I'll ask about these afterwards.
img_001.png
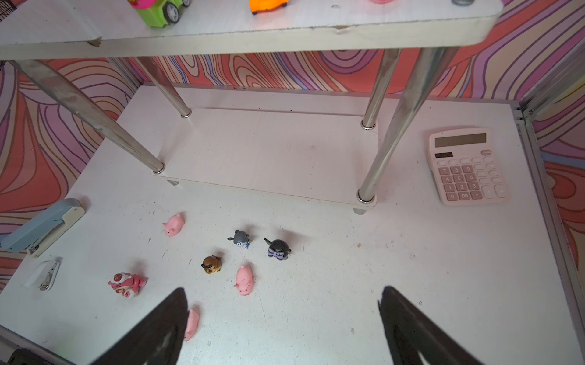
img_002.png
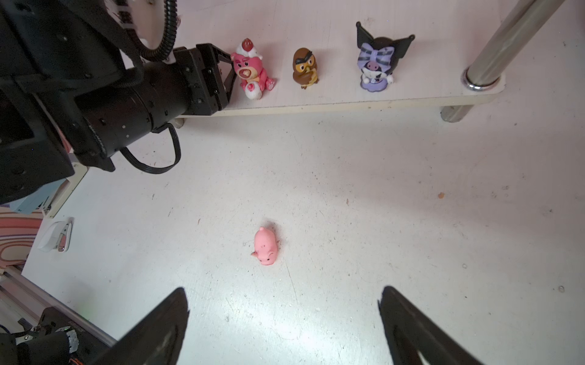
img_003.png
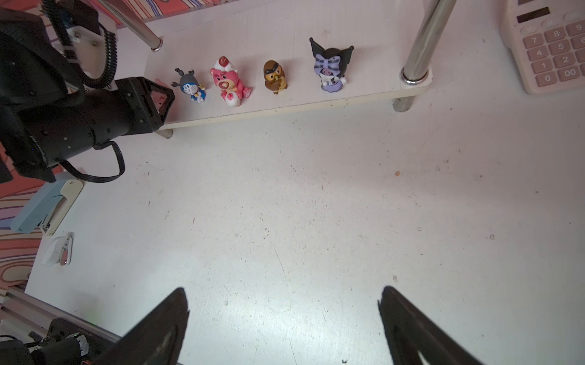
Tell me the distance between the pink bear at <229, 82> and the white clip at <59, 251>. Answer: about 20.5 in
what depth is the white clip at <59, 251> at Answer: about 17.7 in
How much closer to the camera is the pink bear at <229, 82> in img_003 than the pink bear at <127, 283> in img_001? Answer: 3.9 in
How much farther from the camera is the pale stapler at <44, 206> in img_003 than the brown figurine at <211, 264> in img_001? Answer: 2.6 in
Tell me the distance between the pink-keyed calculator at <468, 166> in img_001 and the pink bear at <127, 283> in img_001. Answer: about 28.6 in
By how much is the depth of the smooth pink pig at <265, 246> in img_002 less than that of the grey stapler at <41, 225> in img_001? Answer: 8.0 in
